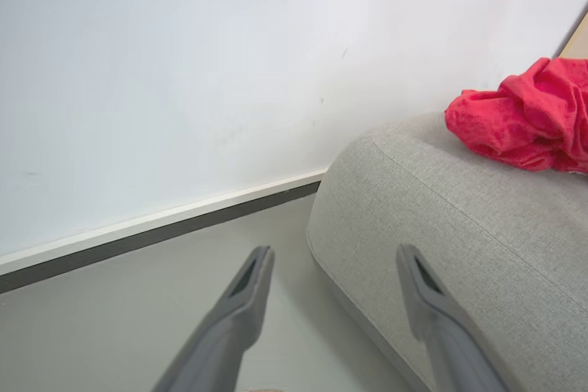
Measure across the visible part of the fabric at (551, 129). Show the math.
Real span: about 13.2 cm
Edge pixels: (540, 170), (571, 59)
Span in the image = sqrt((571 - 540)^2 + (170 - 59)^2) = 115 px
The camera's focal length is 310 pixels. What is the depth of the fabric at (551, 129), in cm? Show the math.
Depth = focal length * real span / span in the image = 310 * 13.2 / 115 = 35.6 cm
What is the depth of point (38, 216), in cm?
42.8
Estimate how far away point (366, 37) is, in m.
0.59
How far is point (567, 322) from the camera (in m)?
0.28
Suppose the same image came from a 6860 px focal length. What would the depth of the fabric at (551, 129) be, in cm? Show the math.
Depth = focal length * real span / span in the image = 6860 * 13.2 / 115 = 787.4 cm
